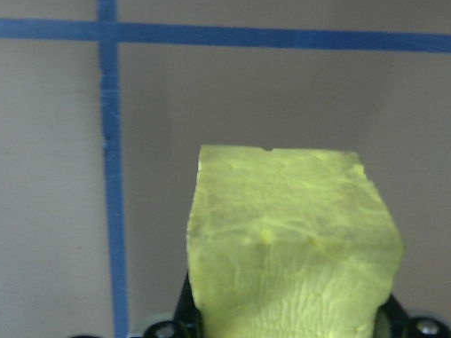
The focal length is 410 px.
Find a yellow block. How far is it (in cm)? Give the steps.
Position in the image: (295, 245)
Edges: (187, 248), (402, 248)
Size in pixels = 402 - 187 = 215 px
Physical size: about 5.7 cm
Distance = focal length * physical size / size in pixels = 410 * 5.7 / 215 = 10.9 cm
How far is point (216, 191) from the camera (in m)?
0.123
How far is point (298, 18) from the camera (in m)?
0.216
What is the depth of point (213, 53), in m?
0.219
